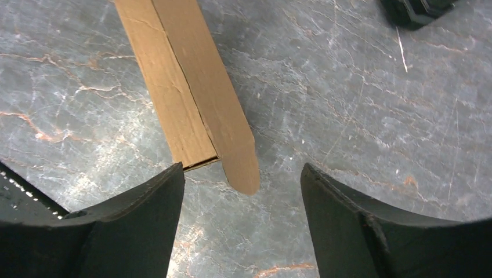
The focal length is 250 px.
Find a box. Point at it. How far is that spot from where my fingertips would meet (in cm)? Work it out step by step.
Where the fingertips would meet: pixel (242, 168), depth ≈ 15.0 cm
Box: pixel (202, 119), depth ≈ 17.2 cm
Ahead = object depth - fingertip depth = 17.2 - 15.0 = 2.2 cm
Right of the fingertips ≈ -2.8 cm
Down from the fingertips ≈ -3.1 cm
Total distance = √(ahead² + right² + down²) = √(2.2² + (-2.8)² + (-3.1)²) = 4.7 cm
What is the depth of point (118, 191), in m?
0.27
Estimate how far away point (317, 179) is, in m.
0.12
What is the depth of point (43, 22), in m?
0.26
